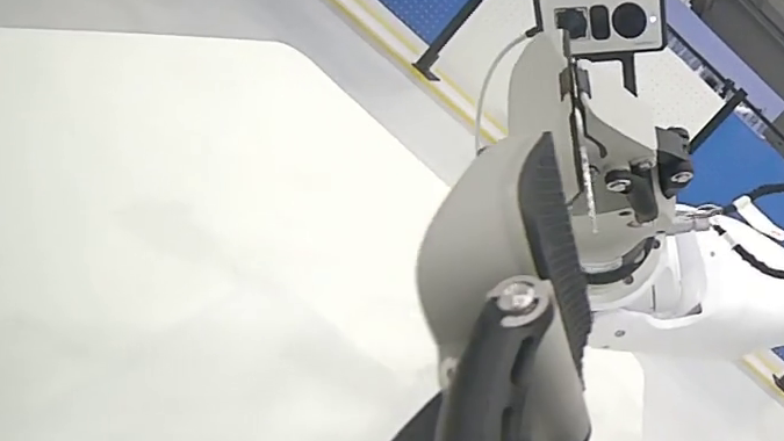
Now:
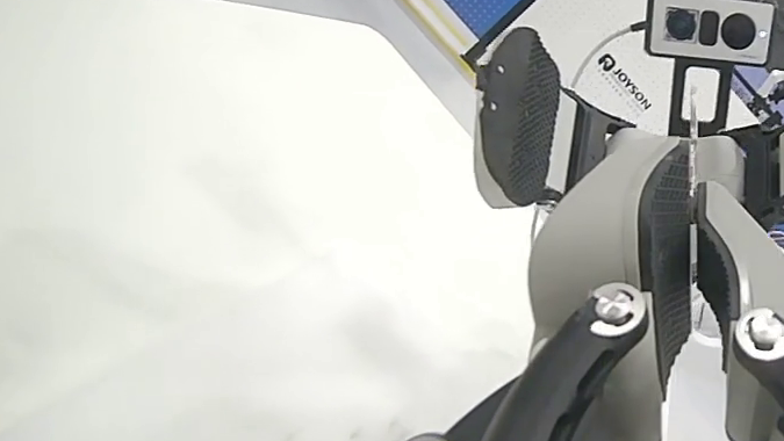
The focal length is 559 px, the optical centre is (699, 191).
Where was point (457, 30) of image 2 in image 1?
[405, 38]
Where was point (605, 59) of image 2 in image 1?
hidden
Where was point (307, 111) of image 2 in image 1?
[213, 140]
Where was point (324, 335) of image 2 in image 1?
[239, 378]
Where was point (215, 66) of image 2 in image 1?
[104, 103]
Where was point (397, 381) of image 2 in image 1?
[328, 416]
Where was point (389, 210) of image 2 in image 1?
[314, 235]
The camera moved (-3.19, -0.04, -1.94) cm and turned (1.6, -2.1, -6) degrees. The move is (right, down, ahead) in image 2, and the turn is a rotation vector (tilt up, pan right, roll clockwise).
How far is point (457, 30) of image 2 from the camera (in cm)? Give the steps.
Match in image 1: (405, 38)
Lens distortion: small
Corrected for the turn = (405, 38) rotated by (-1.6, 2.1, 6) degrees = (449, 29)
Disparity in x = 449 - 457 = -8 px, too small to triangulate
Estimated depth: about 311.7 cm
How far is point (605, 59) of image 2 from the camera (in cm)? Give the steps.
Match in image 1: hidden, so can't triangulate
Estimated depth: about 308.5 cm
